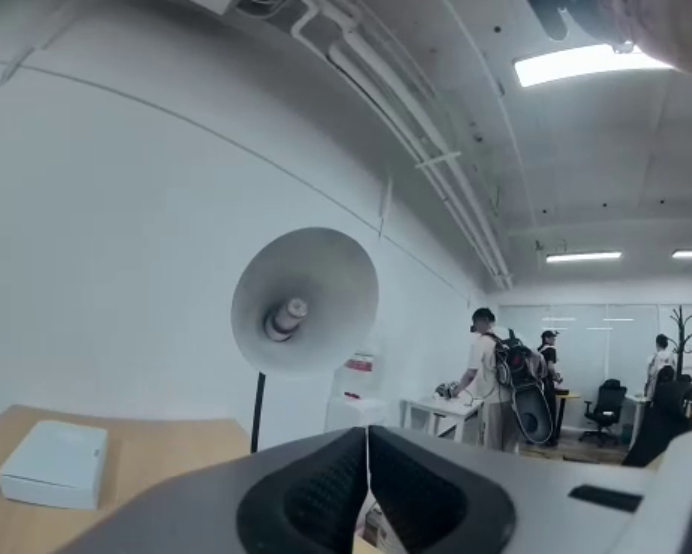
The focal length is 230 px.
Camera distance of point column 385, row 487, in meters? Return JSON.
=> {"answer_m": 0.068}
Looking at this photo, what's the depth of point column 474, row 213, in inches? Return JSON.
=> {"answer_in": 96.2}
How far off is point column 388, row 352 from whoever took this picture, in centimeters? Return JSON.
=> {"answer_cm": 181.6}
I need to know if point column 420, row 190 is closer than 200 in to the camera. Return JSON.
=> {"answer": true}
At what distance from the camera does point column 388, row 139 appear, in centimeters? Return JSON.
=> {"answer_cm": 218.0}
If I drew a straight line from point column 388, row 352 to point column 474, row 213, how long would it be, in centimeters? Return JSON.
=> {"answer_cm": 193.7}
